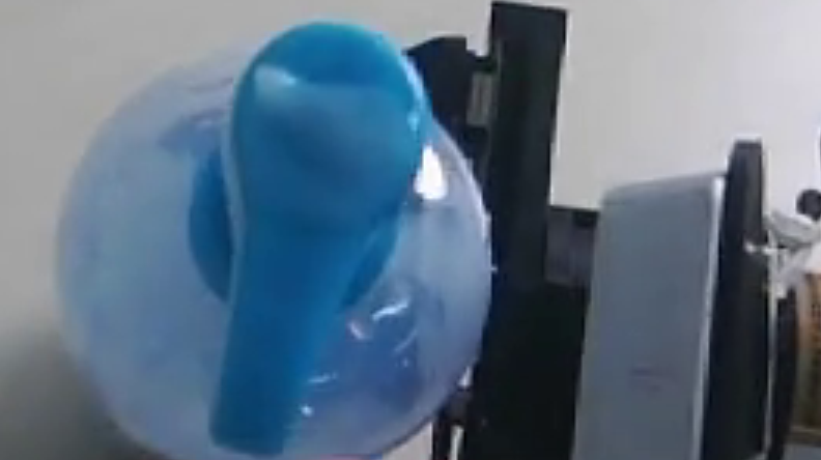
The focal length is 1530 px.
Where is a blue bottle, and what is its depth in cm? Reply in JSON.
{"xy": [275, 262], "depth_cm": 21.2}
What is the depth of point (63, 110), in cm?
51.1
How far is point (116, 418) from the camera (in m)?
0.292
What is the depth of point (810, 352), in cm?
32.9
